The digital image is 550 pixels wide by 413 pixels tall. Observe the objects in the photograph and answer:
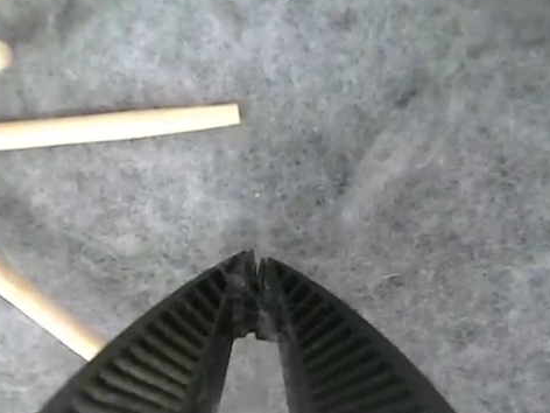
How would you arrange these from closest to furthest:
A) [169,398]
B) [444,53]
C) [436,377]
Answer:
[169,398]
[444,53]
[436,377]

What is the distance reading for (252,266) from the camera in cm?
12.4

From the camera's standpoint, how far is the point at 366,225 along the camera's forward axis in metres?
0.12

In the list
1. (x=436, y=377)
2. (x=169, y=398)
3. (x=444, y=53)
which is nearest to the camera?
(x=169, y=398)

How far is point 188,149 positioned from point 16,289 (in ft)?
0.15

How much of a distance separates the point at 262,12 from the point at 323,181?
3.9 centimetres

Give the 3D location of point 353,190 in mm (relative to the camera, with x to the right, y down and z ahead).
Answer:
(18, -4, 121)

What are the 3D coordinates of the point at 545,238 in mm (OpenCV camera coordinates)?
(64, 8, 123)

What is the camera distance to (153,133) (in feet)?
0.38

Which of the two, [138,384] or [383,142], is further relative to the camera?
[383,142]

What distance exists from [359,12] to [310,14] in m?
0.01

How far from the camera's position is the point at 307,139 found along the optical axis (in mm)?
118

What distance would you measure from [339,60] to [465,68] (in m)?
0.03

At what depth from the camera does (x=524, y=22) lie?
10.9cm

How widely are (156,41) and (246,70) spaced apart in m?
0.02

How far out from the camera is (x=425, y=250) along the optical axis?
12.4 centimetres

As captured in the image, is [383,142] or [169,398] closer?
[169,398]

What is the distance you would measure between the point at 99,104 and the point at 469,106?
8.2 centimetres

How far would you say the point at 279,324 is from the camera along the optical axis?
0.11 m

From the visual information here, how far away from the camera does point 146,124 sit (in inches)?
4.52

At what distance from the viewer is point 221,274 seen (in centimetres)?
11.6

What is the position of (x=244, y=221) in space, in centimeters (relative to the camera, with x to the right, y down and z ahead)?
(-0.7, 0.3, 12.4)
